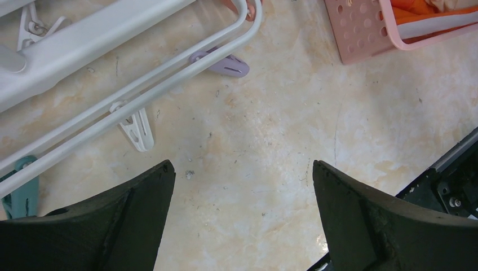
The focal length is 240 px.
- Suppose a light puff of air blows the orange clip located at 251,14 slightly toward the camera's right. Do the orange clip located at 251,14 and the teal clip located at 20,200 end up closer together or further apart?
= further apart
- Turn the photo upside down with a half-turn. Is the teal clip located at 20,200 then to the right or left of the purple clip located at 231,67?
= right
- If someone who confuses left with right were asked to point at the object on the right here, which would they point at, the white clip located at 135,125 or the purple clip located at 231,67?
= the white clip
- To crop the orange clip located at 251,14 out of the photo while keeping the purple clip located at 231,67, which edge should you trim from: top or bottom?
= top
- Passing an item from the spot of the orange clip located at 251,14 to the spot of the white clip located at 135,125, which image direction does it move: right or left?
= left
